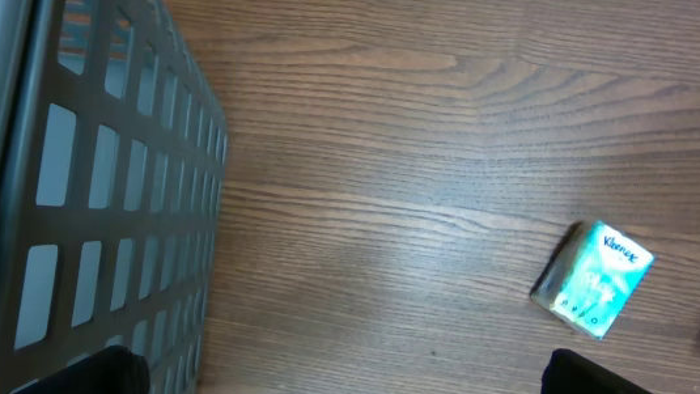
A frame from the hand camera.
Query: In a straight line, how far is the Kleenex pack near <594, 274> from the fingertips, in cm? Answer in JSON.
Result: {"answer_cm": 28.0}
